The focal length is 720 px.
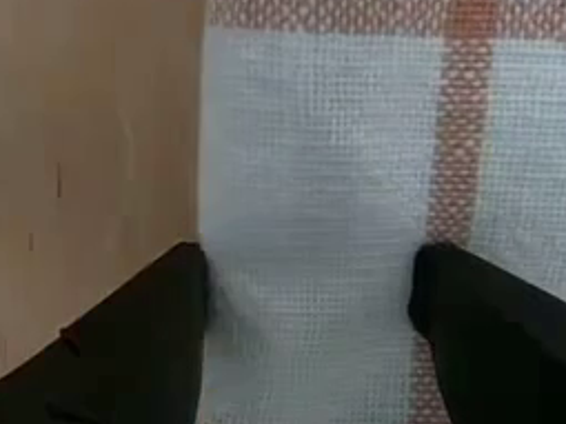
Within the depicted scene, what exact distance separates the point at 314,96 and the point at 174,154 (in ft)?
0.07

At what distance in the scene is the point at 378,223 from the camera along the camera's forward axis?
0.347 ft

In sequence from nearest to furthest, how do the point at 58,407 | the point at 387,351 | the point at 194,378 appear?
the point at 58,407 < the point at 194,378 < the point at 387,351

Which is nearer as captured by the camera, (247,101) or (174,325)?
(174,325)

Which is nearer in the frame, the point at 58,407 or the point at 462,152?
the point at 58,407

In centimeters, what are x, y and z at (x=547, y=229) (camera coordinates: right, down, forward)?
(3.8, 0.2, 10.6)

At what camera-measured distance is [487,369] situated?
8.6cm

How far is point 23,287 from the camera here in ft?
0.36

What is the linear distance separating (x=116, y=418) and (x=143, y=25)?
0.196ft

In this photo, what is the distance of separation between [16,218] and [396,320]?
59mm

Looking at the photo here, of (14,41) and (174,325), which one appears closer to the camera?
(174,325)

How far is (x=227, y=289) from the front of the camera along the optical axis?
0.356 feet

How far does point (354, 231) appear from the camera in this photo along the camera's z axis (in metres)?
0.11

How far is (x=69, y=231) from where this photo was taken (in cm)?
10.8

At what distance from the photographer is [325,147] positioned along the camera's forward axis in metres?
0.10

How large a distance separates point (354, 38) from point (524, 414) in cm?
5.2

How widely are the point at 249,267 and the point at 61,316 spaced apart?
0.03 m

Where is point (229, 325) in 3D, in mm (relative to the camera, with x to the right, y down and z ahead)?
(-8, 17, 110)

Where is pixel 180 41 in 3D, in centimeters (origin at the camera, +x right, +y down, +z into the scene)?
(-1.5, -2.4, 10.1)

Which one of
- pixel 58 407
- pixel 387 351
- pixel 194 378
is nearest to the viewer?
pixel 58 407

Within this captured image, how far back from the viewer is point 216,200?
4.14 inches

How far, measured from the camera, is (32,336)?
0.11 m

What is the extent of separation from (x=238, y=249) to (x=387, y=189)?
0.02 metres
